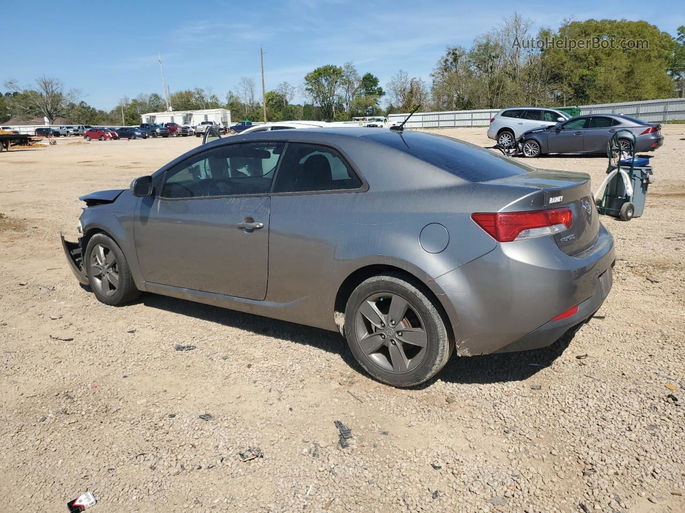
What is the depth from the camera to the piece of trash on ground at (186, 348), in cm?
415.2
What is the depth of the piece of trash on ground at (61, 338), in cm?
438.1
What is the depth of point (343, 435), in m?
2.967
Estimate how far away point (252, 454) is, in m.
2.809
